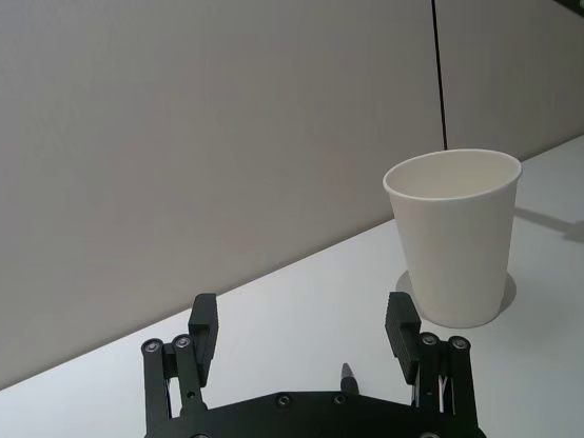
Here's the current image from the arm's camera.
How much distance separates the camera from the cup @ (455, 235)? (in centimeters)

26.0 centimeters.

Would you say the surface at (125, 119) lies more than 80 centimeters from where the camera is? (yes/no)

No.

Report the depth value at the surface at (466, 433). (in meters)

0.100 meters.

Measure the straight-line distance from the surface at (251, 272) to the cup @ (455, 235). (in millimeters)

237 millimeters.

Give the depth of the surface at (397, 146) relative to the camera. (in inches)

18.2 inches.

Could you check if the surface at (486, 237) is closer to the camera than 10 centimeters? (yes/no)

No.

